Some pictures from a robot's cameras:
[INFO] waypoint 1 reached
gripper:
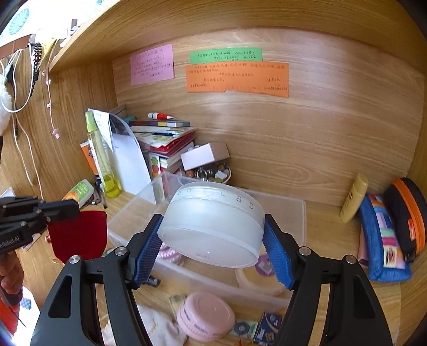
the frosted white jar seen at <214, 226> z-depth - 7.8 cm
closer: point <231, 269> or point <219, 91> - point <231, 269>
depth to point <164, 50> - 29.8 cm
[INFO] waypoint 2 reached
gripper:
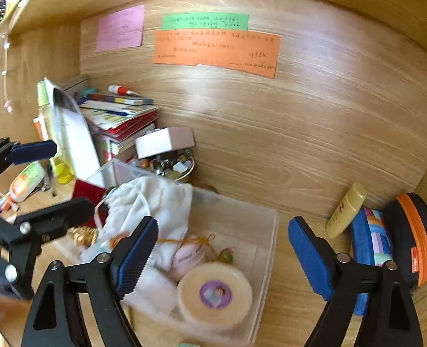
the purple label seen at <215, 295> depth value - 14.0 cm
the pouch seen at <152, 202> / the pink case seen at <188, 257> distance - 6.6 cm
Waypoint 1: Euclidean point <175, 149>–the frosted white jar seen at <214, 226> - 25.8 cm
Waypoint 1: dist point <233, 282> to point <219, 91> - 33.4 cm
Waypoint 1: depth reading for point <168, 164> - 31.5 cm
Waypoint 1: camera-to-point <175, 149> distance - 31.5 cm
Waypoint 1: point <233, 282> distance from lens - 20.1 cm
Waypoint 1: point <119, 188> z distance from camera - 38.9 cm
